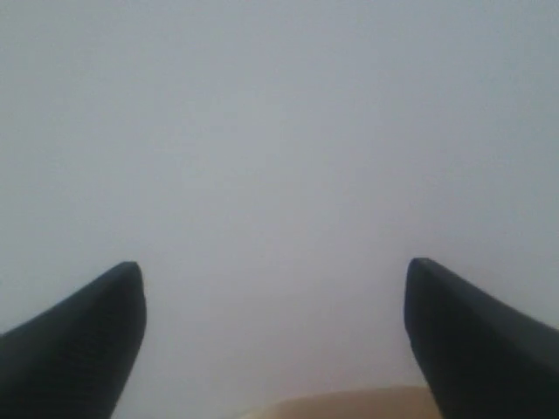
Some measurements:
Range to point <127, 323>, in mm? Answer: The camera is 100 mm from point <127, 323>.
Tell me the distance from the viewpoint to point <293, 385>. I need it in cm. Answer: Maybe 30.8 cm.
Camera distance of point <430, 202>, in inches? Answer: 10.7 in, roughly.
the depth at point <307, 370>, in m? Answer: Approximately 0.305 m.
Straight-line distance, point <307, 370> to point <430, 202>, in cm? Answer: Roughly 14.5 cm.
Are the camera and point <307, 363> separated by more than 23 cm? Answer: yes
